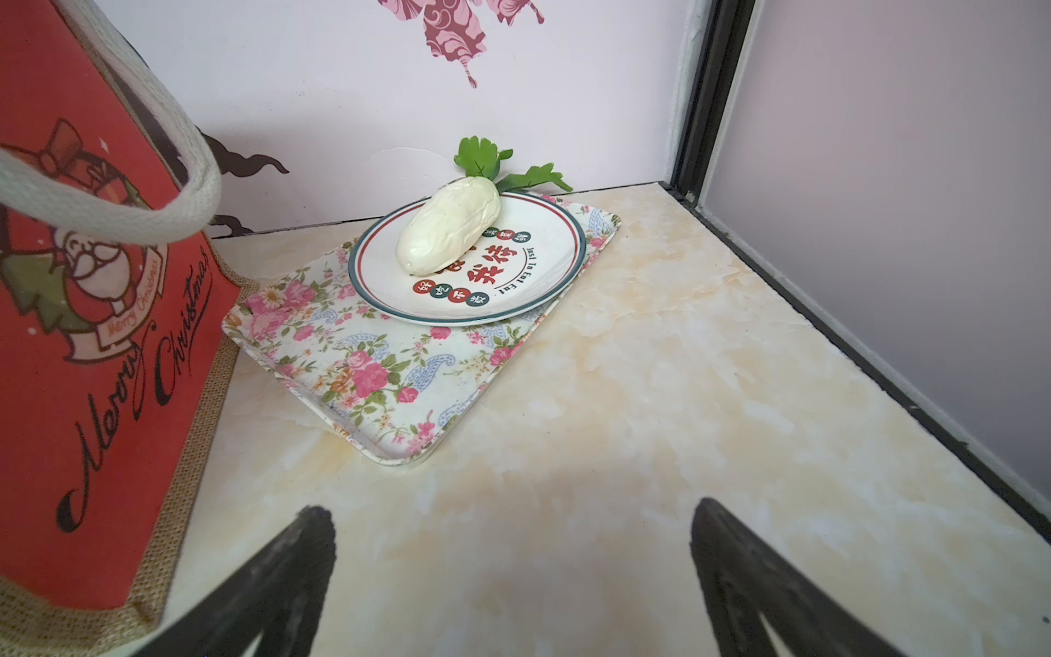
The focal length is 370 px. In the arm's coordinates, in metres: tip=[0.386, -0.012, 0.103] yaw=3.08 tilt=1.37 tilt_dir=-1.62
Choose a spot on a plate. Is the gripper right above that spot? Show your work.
Plate: pixel (523, 261)
Spot straight below the gripper: (527, 639)
Offset right in the picture ≈ 0.003 m
Offset up in the picture ≈ 0.243 m
Picture right, in the arm's axes = (cos(yaw), sin(yaw)) = (cos(3.08), sin(3.08)) = (-0.998, 0.062)
Picture up, in the arm's axes = (-sin(yaw), cos(yaw)) = (-0.062, -0.998)
Move = offset right × picture right + offset up × picture up = 0.003 × (-0.998, 0.062) + 0.243 × (-0.062, -0.998) = (-0.018, -0.242) m
Goal = tip + move = (0.386, -0.012) + (-0.018, -0.242) = (0.368, -0.254) m
Length of the move = √((-0.018)² + (-0.242)²) = 0.243 m
Lined up (within 0.02 m)? 0.243 ≥ 0.02, so no
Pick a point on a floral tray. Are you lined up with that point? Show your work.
Floral tray: pixel (388, 377)
Spot straight below the gripper: (527, 639)
Offset right in the picture ≈ -0.090 m
Offset up in the picture ≈ 0.129 m
Picture right, in the arm's axes = (cos(yaw), sin(yaw)) = (cos(3.08), sin(3.08)) = (-0.998, 0.062)
Picture up, in the arm's axes = (-sin(yaw), cos(yaw)) = (-0.062, -0.998)
Move = offset right × picture right + offset up × picture up = -0.090 × (-0.998, 0.062) + 0.129 × (-0.062, -0.998) = (0.082, -0.134) m
Goal = tip + move = (0.386, -0.012) + (0.082, -0.134) = (0.468, -0.146) m
Length of the move = √(0.082² + (-0.134)²) = 0.157 m
Lined up (within 0.02 m)? 0.157 ≥ 0.02, so no
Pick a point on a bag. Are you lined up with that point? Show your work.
Bag: pixel (118, 354)
Spot straight below the gripper: (527, 639)
Offset right in the picture ≈ -0.208 m
Offset up in the picture ≈ 0.094 m
Picture right, in the arm's axes = (cos(yaw), sin(yaw)) = (cos(3.08), sin(3.08)) = (-0.998, 0.062)
Picture up, in the arm's axes = (-sin(yaw), cos(yaw)) = (-0.062, -0.998)
Move = offset right × picture right + offset up × picture up = -0.208 × (-0.998, 0.062) + 0.094 × (-0.062, -0.998) = (0.202, -0.107) m
Goal = tip + move = (0.386, -0.012) + (0.202, -0.107) = (0.588, -0.119) m
Length of the move = √(0.202² + (-0.107)²) = 0.229 m
Lined up (within 0.02 m)? 0.229 ≥ 0.02, so no
